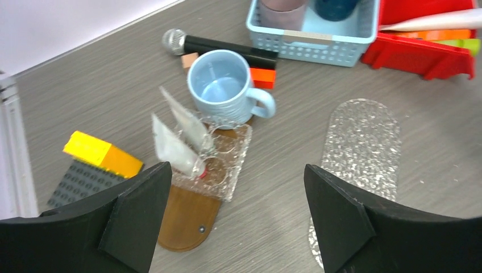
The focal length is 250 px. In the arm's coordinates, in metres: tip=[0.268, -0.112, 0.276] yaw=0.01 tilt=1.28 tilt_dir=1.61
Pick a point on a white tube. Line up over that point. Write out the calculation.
White tube: at (173, 151)
Spot straight below the gripper: (256, 213)
Error right in the picture ~ -0.082 m
Error up in the picture ~ 0.050 m
Picture right, in the arm's axes = (cos(yaw), sin(yaw)) = (cos(0.01), sin(0.01)) = (1.000, 0.010)
Picture up, in the arm's axes = (-sin(yaw), cos(yaw)) = (-0.010, 1.000)
Move = error right * picture right + error up * picture up = -0.082 * (1.000, 0.010) + 0.050 * (-0.010, 1.000) = (-0.083, 0.049) m
Target = tip + move = (0.268, -0.112) + (-0.083, 0.049) = (0.185, -0.063) m
Distance to move = sqrt((-0.083)**2 + 0.049**2) = 0.096 m
Lined up already (within 0.02 m)? 0.096 >= 0.02, so no
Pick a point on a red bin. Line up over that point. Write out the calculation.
Red bin: at (429, 59)
Spot straight below the gripper: (256, 213)
Error right in the picture ~ 0.293 m
Error up in the picture ~ 0.231 m
Picture right, in the arm's axes = (cos(yaw), sin(yaw)) = (cos(0.01), sin(0.01)) = (1.000, 0.010)
Picture up, in the arm's axes = (-sin(yaw), cos(yaw)) = (-0.010, 1.000)
Move = error right * picture right + error up * picture up = 0.293 * (1.000, 0.010) + 0.231 * (-0.010, 1.000) = (0.291, 0.234) m
Target = tip + move = (0.268, -0.112) + (0.291, 0.234) = (0.559, 0.122) m
Distance to move = sqrt(0.291**2 + 0.234**2) = 0.373 m
Lined up already (within 0.02 m)? 0.373 >= 0.02, so no
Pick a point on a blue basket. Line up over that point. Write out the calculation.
Blue basket: at (330, 42)
Spot straight below the gripper: (256, 213)
Error right in the picture ~ 0.132 m
Error up in the picture ~ 0.255 m
Picture right, in the arm's axes = (cos(yaw), sin(yaw)) = (cos(0.01), sin(0.01)) = (1.000, 0.010)
Picture up, in the arm's axes = (-sin(yaw), cos(yaw)) = (-0.010, 1.000)
Move = error right * picture right + error up * picture up = 0.132 * (1.000, 0.010) + 0.255 * (-0.010, 1.000) = (0.129, 0.256) m
Target = tip + move = (0.268, -0.112) + (0.129, 0.256) = (0.397, 0.144) m
Distance to move = sqrt(0.129**2 + 0.256**2) = 0.287 m
Lined up already (within 0.02 m)? 0.287 >= 0.02, so no
